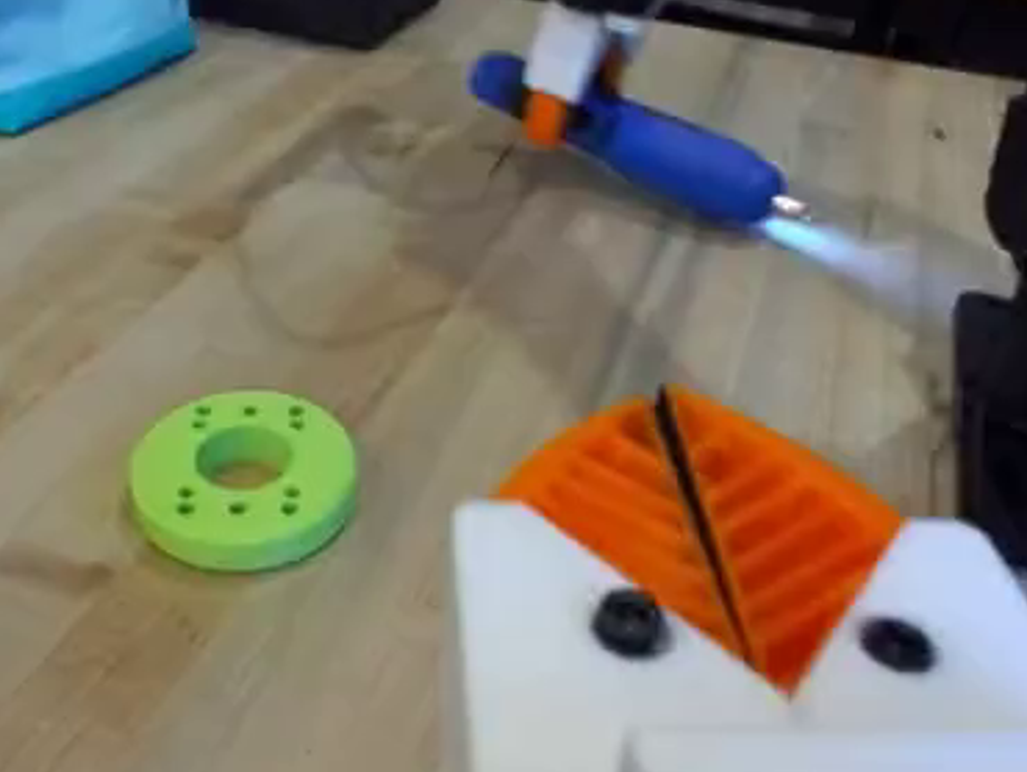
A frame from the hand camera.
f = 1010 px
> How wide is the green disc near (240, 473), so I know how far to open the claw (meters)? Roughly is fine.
about 0.09 meters
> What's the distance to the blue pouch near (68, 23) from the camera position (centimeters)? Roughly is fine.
about 69 centimeters
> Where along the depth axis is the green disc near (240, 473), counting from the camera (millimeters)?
about 413 millimeters
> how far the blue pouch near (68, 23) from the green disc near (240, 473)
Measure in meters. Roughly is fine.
about 0.43 meters
